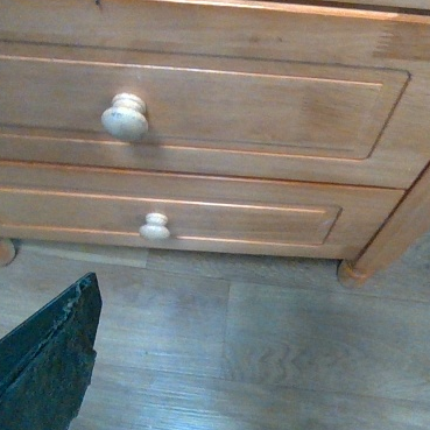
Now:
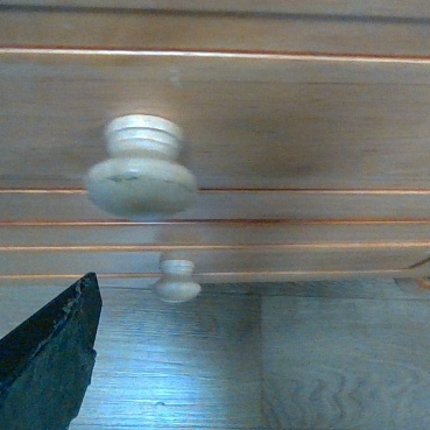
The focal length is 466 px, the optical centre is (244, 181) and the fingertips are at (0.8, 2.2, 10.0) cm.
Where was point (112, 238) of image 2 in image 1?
[114, 186]
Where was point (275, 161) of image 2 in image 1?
[191, 125]
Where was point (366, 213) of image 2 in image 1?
[256, 171]
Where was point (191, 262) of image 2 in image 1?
[165, 216]
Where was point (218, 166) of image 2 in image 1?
[163, 126]
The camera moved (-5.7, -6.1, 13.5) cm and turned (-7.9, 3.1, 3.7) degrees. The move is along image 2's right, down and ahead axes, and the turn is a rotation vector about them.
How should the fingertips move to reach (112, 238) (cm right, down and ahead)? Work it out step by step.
Match in image 1: (114, 186)
Lens distortion: small
With the camera's turn undone = (114, 186) rotated by (7.9, -3.1, -3.7) degrees = (84, 130)
Disparity in y = 130 − 238 = -108 px
Pixels from centre = 130 − 181 = -51 px
Depth = (focal length × move down − pixels from centre × move ahead) / disparity = (466 × (-6.1) − (-51) × 13.5) / (-108) = (-2842.6 − (-688.5)) / (-108) = -2154.1 / (-108) = 19.9 cm
Right of the camera = (x − centre x) × depth / focal length = (112 − 244) × 19.9 / 466 = -5.6 cm
Down from the camera = (y − centre y) × depth / focal length = (238 − 181) × 19.9 / 466 = 2.4 cm
From the fingertips = (right, down, depth) − fingertips = (-5.6, 2.4, 19.9) − (0.8, 2.2, 10.0) = (-6.4, 0.2, 9.9) cm
Would closing now pinch that exact spot? no
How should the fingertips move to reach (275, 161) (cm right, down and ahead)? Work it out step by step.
Match in image 1: (191, 125)
Lens distortion: small
With the camera's turn undone = (191, 125) rotated by (7.9, -3.1, -3.7) degrees = (158, 62)
Disparity in x = 158 − 275 = -117 px
Pixels from centre = 158 − 244 = -86 px
Depth = (focal length × move right − pixels from centre × move ahead) / disparity = (466 × (-5.7) − (-86) × 13.5) / (-117) = (-2656.2 − (-1161)) / (-117) = -1495.2 / (-117) = 12.8 cm
Right of the camera = (x − centre x) × depth / focal length = (275 − 244) × 12.8 / 466 = 0.9 cm
Down from the camera = (y − centre y) × depth / focal length = (161 − 181) × 12.8 / 466 = -0.5 cm
From the fingertips = (right, down, depth) − fingertips = (0.9, -0.5, 12.8) − (0.8, 2.2, 10.0) = (0.1, -2.7, 2.8) cm
Would closing now pinch that exact spot? no
